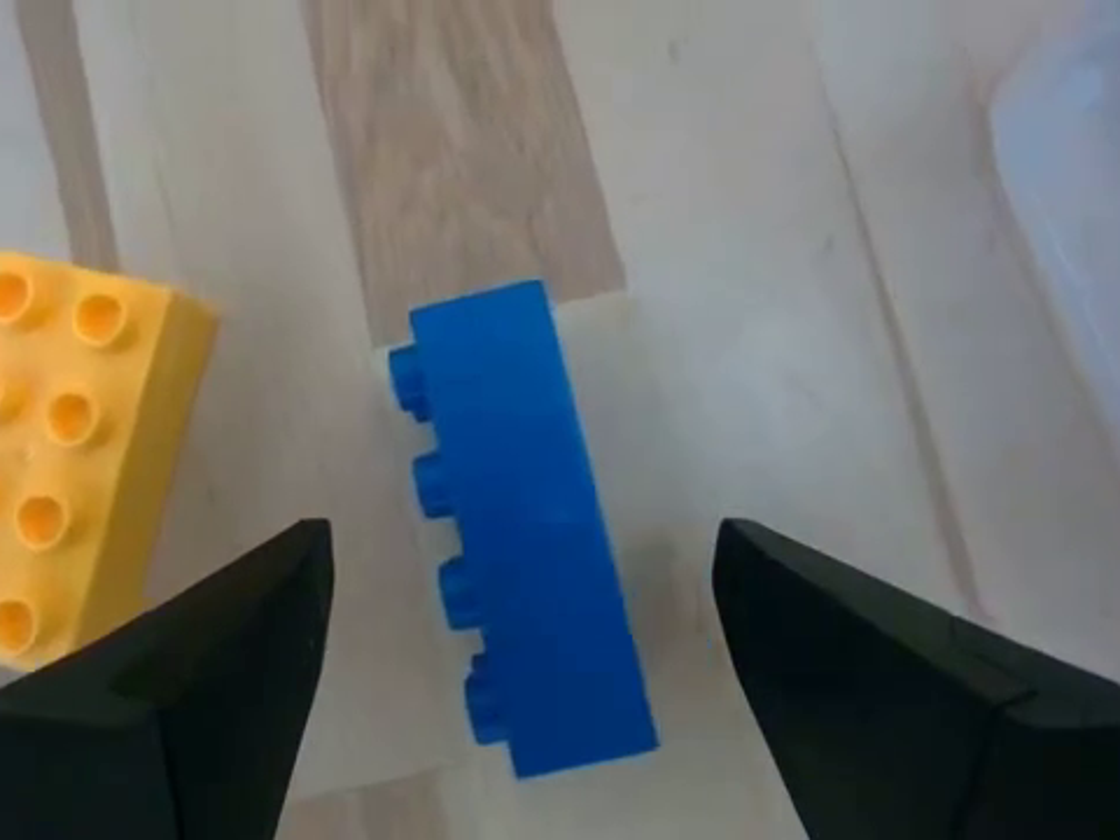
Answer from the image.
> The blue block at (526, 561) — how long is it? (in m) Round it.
0.06 m
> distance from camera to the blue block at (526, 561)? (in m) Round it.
0.10 m
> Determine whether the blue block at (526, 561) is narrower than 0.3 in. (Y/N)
N
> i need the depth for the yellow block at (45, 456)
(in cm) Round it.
12 cm
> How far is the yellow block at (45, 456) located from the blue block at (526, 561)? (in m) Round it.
0.08 m
